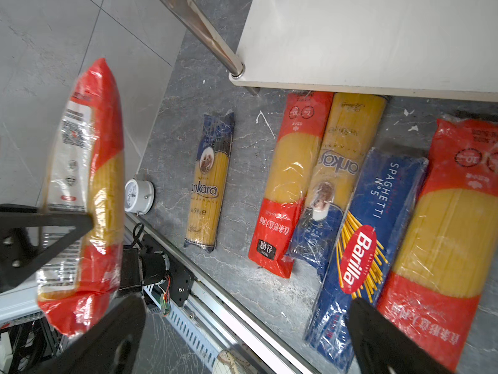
Depth estimate for the red-ended pack located at (307, 108), please. Use a full sentence.
Looking through the camera, the red-ended pack located at (307, 108) is about 339mm away.
If the gripper were to line up with the red-ended pack located at (307, 108), would it shift left or right? Use a full sentence.
The red-ended pack located at (307, 108) lies to the gripper's right.
